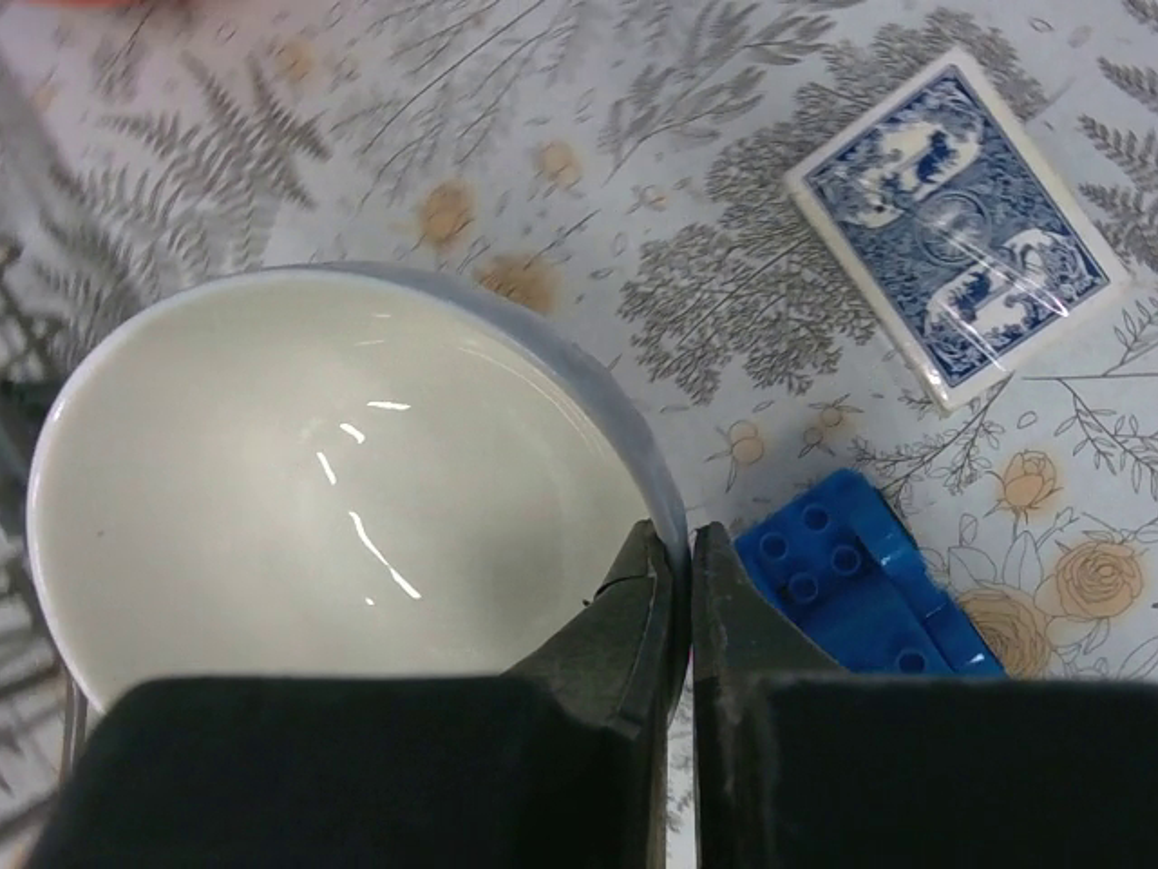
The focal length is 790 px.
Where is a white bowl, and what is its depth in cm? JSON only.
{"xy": [337, 493], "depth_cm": 17.0}
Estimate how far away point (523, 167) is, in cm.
27.3
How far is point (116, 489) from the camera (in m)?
0.141
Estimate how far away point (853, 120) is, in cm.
25.4
